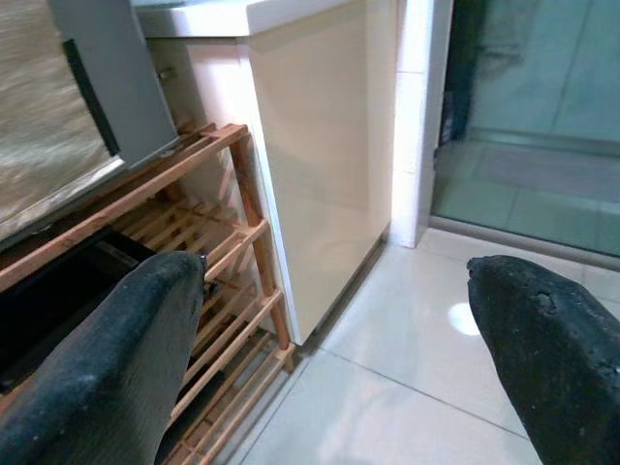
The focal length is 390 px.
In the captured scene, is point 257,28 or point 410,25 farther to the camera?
point 410,25

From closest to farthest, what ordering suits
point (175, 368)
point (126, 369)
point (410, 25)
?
point (126, 369) < point (175, 368) < point (410, 25)

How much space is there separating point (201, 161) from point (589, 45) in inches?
36.68

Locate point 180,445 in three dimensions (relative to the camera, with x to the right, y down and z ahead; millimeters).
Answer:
(-257, 430, 773)

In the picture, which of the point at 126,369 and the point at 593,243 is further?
the point at 593,243

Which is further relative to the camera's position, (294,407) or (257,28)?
(294,407)

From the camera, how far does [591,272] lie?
1.048m

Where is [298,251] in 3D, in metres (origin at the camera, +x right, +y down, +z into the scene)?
(-0.023, 0.047, 0.792)

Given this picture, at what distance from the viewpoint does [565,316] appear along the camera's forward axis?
0.221ft

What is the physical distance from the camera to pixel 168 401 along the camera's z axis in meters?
0.079

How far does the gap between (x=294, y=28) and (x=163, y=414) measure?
0.634 meters

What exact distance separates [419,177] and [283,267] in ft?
1.702

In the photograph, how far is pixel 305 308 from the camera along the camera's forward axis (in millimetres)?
869

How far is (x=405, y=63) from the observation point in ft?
3.058

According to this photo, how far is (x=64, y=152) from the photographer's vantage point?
16.63 inches

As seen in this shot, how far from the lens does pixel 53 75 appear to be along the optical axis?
39.9cm

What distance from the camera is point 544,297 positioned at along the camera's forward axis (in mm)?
72

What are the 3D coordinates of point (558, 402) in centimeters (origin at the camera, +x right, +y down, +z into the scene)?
(4.3, 3.0, 6.8)

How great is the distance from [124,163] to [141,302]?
47.3 centimetres

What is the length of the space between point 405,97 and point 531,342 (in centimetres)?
98.1

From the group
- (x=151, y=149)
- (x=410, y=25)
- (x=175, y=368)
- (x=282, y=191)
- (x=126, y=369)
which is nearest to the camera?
(x=126, y=369)

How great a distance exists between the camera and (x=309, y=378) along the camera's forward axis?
0.915 meters

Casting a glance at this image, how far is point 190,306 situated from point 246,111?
1.796 ft
